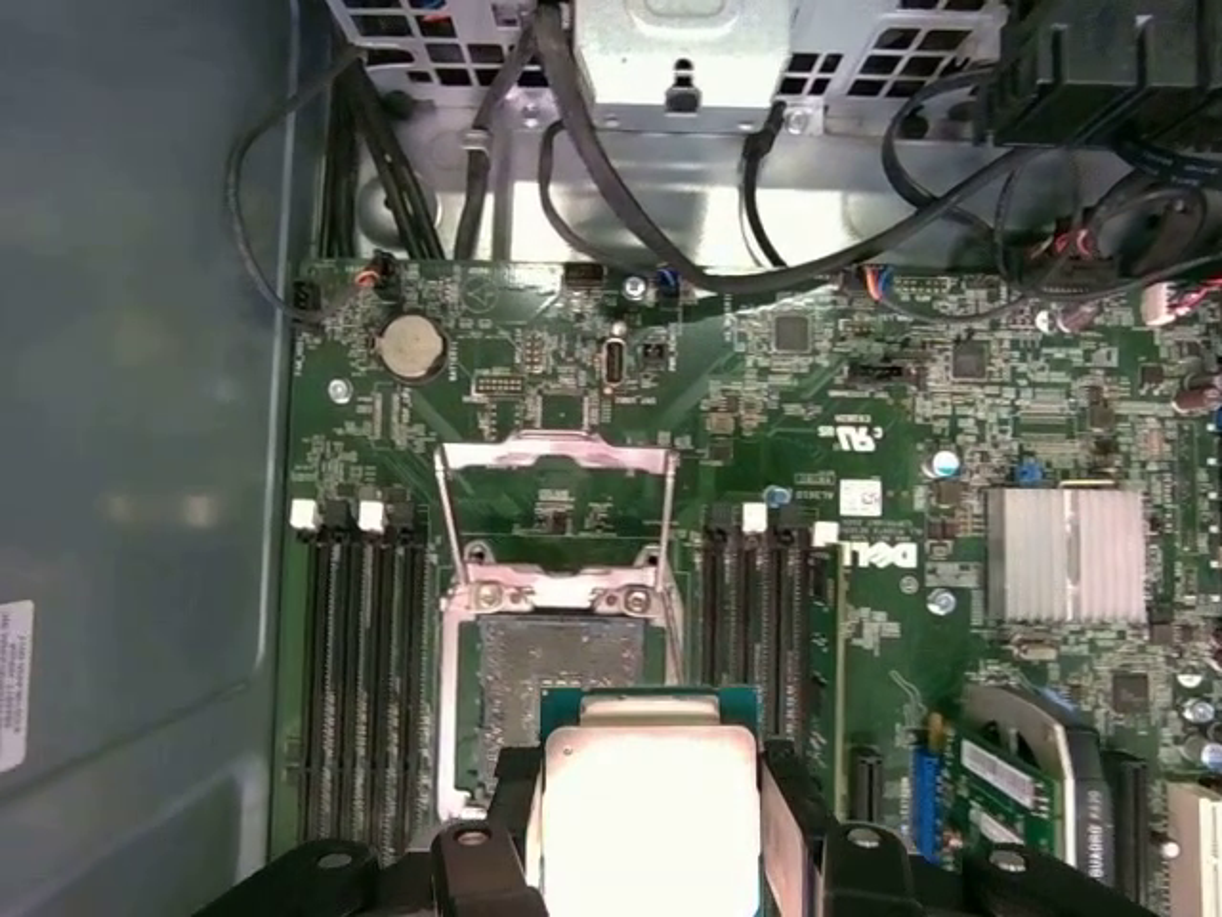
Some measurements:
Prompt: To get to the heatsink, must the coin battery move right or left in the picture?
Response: right

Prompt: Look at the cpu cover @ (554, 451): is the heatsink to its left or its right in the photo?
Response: right

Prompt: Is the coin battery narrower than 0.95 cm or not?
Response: No

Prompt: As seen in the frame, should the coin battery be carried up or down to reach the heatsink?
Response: down

